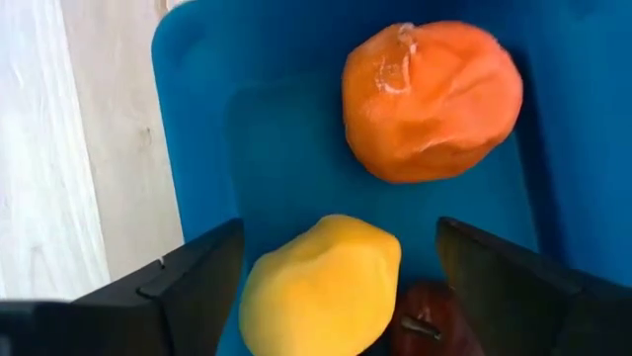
In this image, the orange fruit located at 433,82 sits on the gripper's right.
The TCP, moving up or down in the tool frame to center on the orange fruit located at 433,82, needs to go 4.6 centimetres up.
Looking down the gripper's axis, the fingertips are behind the orange fruit located at 433,82 by 2.5 centimetres.
